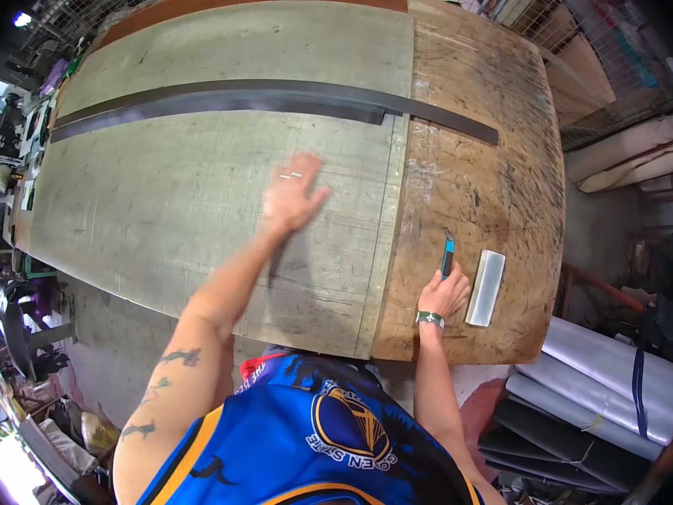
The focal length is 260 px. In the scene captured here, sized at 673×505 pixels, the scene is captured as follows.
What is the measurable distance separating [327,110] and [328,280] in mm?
382

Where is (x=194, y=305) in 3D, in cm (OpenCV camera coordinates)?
(-20.0, 7.3, 32.0)

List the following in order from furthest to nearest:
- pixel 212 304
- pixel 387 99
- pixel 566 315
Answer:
pixel 566 315, pixel 387 99, pixel 212 304

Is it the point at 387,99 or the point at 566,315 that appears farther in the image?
the point at 566,315

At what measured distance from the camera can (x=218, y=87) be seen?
1.766 feet

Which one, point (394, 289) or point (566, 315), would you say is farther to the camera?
point (566, 315)

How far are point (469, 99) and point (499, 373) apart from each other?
175.3cm

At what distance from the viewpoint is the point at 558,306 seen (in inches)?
55.91

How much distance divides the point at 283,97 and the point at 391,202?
0.35 metres

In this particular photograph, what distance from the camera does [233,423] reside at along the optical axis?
20.0 cm

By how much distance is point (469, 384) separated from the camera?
1432 millimetres

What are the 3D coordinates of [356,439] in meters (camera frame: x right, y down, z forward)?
(0.020, 0.176, 0.198)

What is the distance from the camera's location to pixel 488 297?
21.04 inches

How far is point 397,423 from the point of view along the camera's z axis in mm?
270

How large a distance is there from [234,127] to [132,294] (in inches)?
20.33

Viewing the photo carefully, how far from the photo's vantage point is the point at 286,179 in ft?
1.68

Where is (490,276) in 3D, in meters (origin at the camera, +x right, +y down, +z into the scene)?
(0.365, 0.054, 0.533)

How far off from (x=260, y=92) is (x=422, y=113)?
40.1 centimetres

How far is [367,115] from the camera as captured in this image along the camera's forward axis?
525 mm

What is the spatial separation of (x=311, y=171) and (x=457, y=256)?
0.38 m

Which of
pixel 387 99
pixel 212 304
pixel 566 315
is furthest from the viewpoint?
pixel 566 315

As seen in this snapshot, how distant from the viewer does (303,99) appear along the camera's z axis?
0.52m
